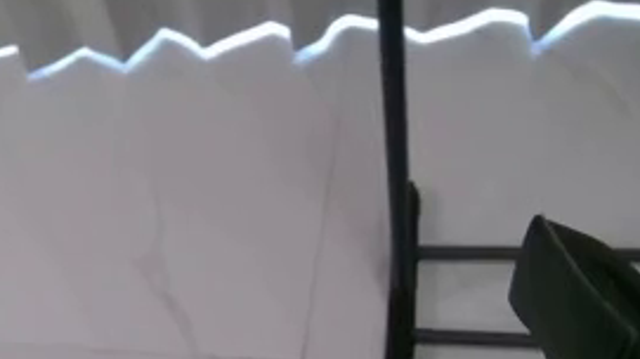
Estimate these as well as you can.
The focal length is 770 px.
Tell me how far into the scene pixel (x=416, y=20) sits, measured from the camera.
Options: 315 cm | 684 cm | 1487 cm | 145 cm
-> 145 cm
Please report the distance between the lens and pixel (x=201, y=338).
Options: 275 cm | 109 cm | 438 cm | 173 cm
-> 109 cm
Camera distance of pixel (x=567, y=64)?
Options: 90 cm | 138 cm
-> 138 cm
